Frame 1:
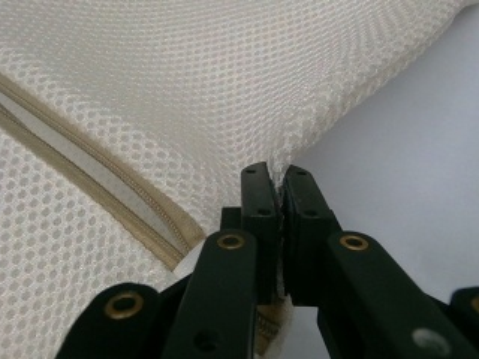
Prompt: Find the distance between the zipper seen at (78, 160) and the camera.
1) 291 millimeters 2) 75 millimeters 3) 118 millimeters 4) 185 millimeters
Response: 3

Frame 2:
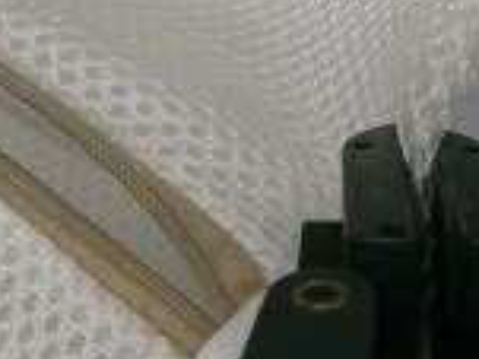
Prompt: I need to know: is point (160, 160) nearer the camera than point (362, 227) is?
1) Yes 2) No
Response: 2

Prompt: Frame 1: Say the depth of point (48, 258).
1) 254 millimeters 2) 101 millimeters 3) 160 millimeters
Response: 2

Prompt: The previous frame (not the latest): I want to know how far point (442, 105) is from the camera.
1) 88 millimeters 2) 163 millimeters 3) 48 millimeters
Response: 2

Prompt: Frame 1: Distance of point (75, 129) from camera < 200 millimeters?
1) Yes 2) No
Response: 1

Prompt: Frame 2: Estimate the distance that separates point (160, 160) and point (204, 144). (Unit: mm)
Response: 9 millimeters

